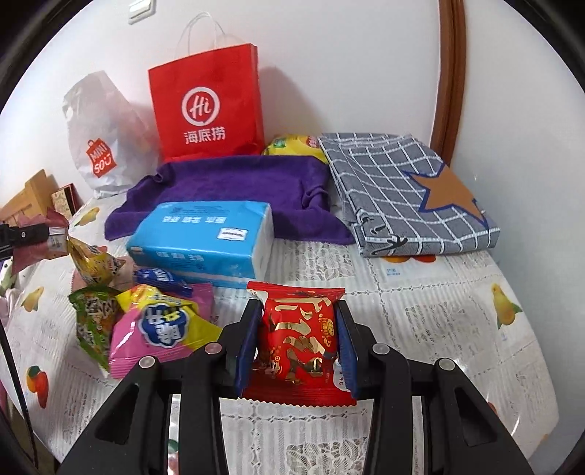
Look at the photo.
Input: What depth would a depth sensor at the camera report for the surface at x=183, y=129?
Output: 38.3 cm
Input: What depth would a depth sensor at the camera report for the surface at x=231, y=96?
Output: 34.2 cm
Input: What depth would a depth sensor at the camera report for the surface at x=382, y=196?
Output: 31.5 cm
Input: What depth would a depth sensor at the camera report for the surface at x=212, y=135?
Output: 39.5 cm
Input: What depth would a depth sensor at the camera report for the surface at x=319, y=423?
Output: 13.0 cm
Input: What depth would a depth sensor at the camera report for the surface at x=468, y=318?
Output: 18.9 cm
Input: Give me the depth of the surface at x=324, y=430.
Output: 12.6 cm
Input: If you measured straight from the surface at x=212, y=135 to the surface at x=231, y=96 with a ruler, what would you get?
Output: 9.1 cm
